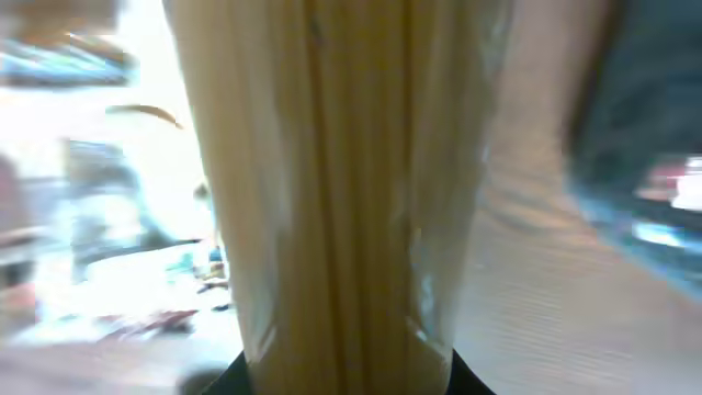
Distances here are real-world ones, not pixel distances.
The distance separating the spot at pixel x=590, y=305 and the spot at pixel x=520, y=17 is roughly 9 inches.
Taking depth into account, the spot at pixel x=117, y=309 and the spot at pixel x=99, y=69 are 6 inches apart.
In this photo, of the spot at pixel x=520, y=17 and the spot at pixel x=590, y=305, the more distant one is the spot at pixel x=590, y=305.
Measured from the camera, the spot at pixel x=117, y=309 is 9 inches away.
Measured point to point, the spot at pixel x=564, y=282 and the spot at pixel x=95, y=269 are 13 inches apart.
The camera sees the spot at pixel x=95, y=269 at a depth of 9 inches.
